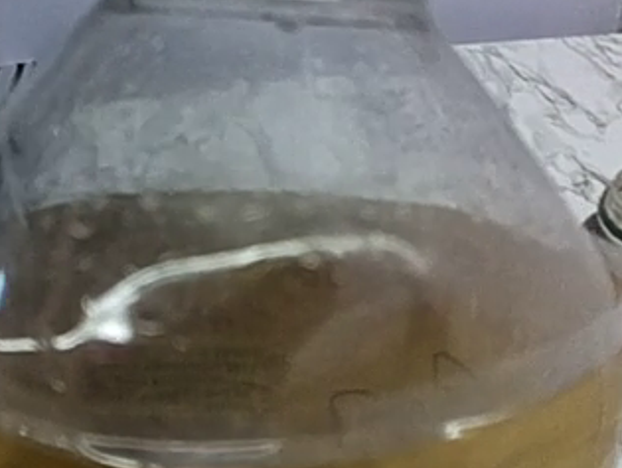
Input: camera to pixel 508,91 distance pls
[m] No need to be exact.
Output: 0.64 m
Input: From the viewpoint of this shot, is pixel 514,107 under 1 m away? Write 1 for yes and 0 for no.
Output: 1
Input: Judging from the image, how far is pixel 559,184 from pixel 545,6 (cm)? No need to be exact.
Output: 31 cm
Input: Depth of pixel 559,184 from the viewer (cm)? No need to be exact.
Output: 54 cm
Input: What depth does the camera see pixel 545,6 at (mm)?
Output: 747 mm
